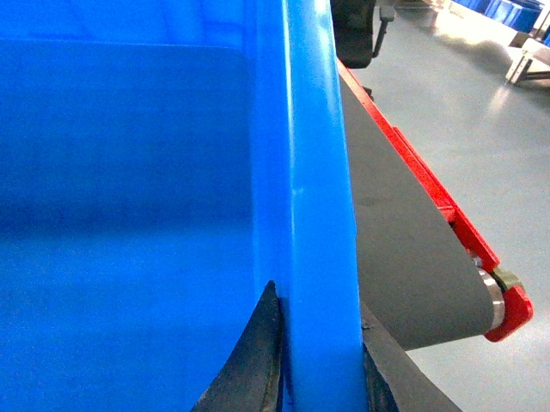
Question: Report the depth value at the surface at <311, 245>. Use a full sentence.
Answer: The range from the camera to the surface at <311, 245> is 7.6 centimeters.

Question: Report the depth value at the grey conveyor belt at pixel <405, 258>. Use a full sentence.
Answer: The range from the camera to the grey conveyor belt at pixel <405, 258> is 45.0 centimeters.

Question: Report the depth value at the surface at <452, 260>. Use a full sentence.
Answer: The range from the camera to the surface at <452, 260> is 45.4 centimeters.

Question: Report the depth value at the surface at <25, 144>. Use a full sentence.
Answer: The range from the camera to the surface at <25, 144> is 24.1 centimeters.

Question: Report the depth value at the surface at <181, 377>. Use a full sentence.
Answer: The range from the camera to the surface at <181, 377> is 20.2 centimeters.

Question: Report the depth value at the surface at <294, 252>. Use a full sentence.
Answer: The range from the camera to the surface at <294, 252> is 7.6 centimeters.

